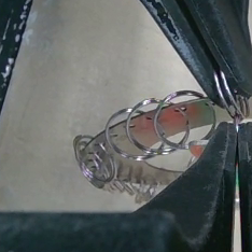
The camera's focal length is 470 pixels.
[INFO] real distance the surface at x=118, y=101 to the surface at x=39, y=27 (centimeters): 8
[INFO] nearer of the surface at x=231, y=133 and the surface at x=231, y=171: surface at x=231, y=171
[INFO] the surface at x=231, y=171 / the surface at x=175, y=64 distance (centimeters): 22
[INFO] depth to the surface at x=39, y=27 (centimeters): 34
[INFO] viewer distance to the surface at x=38, y=59 (centimeters): 33
